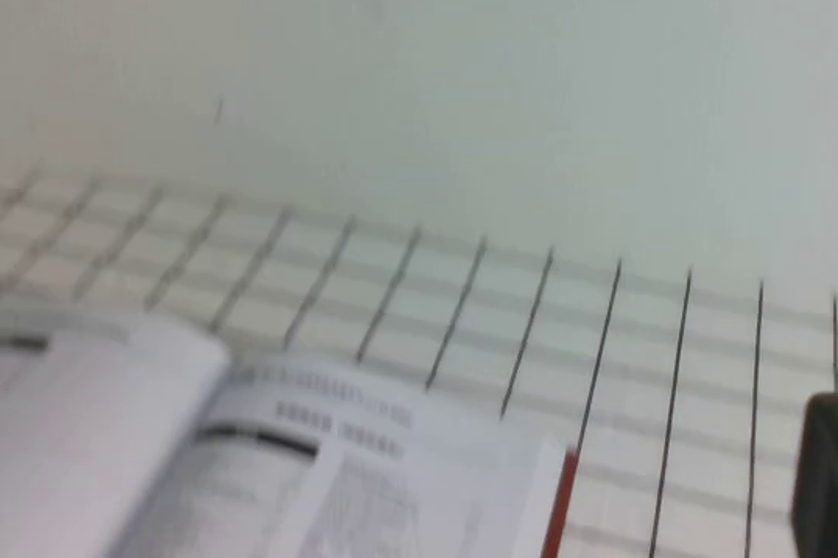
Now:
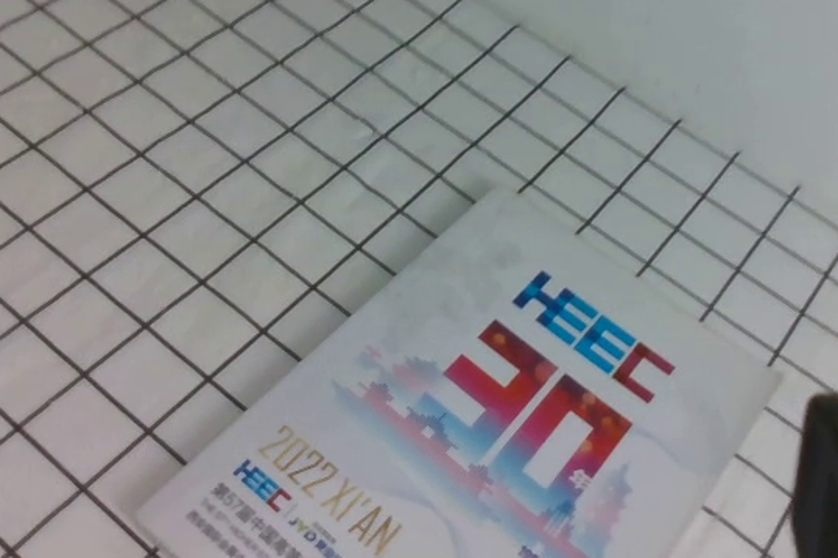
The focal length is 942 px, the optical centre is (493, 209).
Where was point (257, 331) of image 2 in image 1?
out of view
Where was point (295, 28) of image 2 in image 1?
out of view
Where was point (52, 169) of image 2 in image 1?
out of view
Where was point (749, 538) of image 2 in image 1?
out of view
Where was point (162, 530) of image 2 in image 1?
out of view
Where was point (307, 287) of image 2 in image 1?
out of view
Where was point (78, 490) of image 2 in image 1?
out of view
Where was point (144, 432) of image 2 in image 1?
out of view
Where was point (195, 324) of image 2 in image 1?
out of view
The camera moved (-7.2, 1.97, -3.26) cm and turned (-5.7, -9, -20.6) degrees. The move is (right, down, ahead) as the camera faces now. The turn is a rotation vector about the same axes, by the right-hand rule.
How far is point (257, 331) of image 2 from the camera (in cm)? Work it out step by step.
Match in image 1: out of view, so can't triangulate
Depth by eye ≈ 53.3 cm
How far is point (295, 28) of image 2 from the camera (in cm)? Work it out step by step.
Match in image 1: out of view, so can't triangulate
Depth by eye ≈ 68.9 cm
